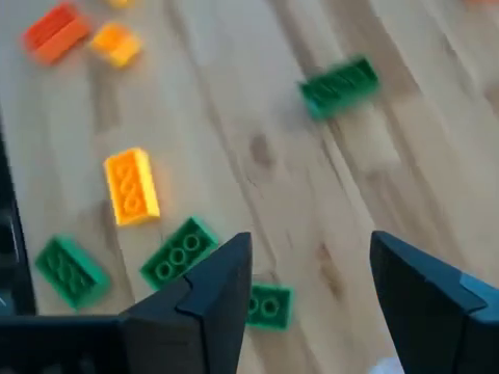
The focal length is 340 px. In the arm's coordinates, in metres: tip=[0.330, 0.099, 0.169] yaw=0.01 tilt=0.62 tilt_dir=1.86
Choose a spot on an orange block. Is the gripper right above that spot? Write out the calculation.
Orange block: at (60, 29)
Where the gripper would land: (338, 259)
Error right in the image: about -0.275 m
Error up in the image: about 0.233 m
Image right, in the arm's axes = (cos(yaw), sin(yaw)) = (cos(0.01), sin(0.01)) = (1.000, 0.010)
Image up, in the arm's axes = (-sin(yaw), cos(yaw)) = (-0.010, 1.000)
Move = error right * image right + error up * image up = -0.275 * (1.000, 0.010) + 0.233 * (-0.010, 1.000) = (-0.277, 0.230) m
Target = tip + move = (0.330, 0.099) + (-0.277, 0.230) = (0.053, 0.329) m
Length of the move = sqrt((-0.277)^2 + 0.230^2) = 0.360 m
Lined up (within 0.02 m)? 0.360 >= 0.02, so no
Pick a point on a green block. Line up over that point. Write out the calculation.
Green block: at (189, 244)
Where the gripper would land: (338, 259)
Error right in the image: about -0.122 m
Error up in the image: about 0.011 m
Image right, in the arm's axes = (cos(yaw), sin(yaw)) = (cos(0.01), sin(0.01)) = (1.000, 0.010)
Image up, in the arm's axes = (-sin(yaw), cos(yaw)) = (-0.010, 1.000)
Move = error right * image right + error up * image up = -0.122 * (1.000, 0.010) + 0.011 * (-0.010, 1.000) = (-0.122, 0.010) m
Target = tip + move = (0.330, 0.099) + (-0.122, 0.010) = (0.208, 0.109) m
Length of the move = sqrt((-0.122)^2 + 0.010^2) = 0.122 m
Lined up already (within 0.02 m)? 0.122 >= 0.02, so no
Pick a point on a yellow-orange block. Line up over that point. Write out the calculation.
Yellow-orange block: at (127, 165)
Where the gripper would land: (338, 259)
Error right in the image: about -0.184 m
Error up in the image: about 0.082 m
Image right, in the arm's axes = (cos(yaw), sin(yaw)) = (cos(0.01), sin(0.01)) = (1.000, 0.010)
Image up, in the arm's axes = (-sin(yaw), cos(yaw)) = (-0.010, 1.000)
Move = error right * image right + error up * image up = -0.184 * (1.000, 0.010) + 0.082 * (-0.010, 1.000) = (-0.185, 0.080) m
Target = tip + move = (0.330, 0.099) + (-0.185, 0.080) = (0.145, 0.179) m
Length of the move = sqrt((-0.185)^2 + 0.080^2) = 0.202 m
Lined up already (within 0.02 m)? 0.202 >= 0.02, so no
